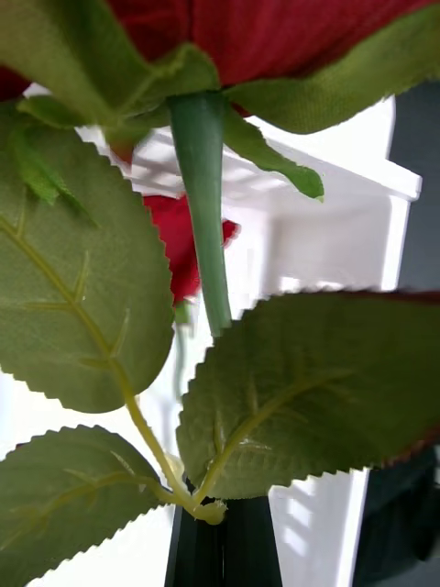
I need to know which of the point at (385, 257) and the point at (205, 325) is farther from the camera. Reply in plain English. Farther: the point at (205, 325)
What's the camera depth reading for the point at (331, 223)? Reply in plain English. About 26.4 centimetres.
please estimate depth for the point at (412, 140)
Reply in plain English. Maybe 42.0 centimetres.
Depth reading at the point at (415, 270)? Reply in plain English. 45.1 centimetres from the camera.
